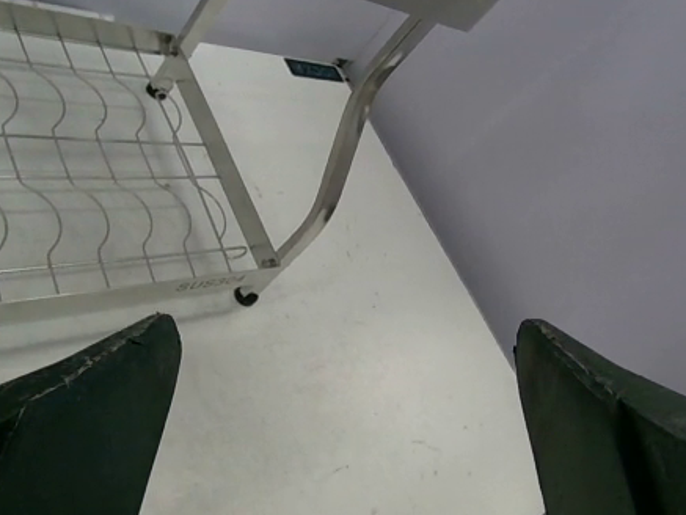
hey which is further back, the point at (532, 383) or the point at (647, 259)
Use a full sentence.
Answer: Measured from the camera, the farther of the point at (532, 383) and the point at (647, 259) is the point at (647, 259).
Which is at a greater distance from the camera, the point at (13, 234) or the point at (655, 30)? Use a full sentence.
Answer: In terms of distance to the camera, between the point at (13, 234) and the point at (655, 30) the larger belongs to the point at (655, 30).
Can you tell if the point at (170, 222) is closer to the camera than the point at (300, 21)? Yes or no?
Answer: Yes.
Please report the distance between the lens and the point at (556, 126). Use a full sentence.
Answer: The point at (556, 126) is at a depth of 0.797 metres.
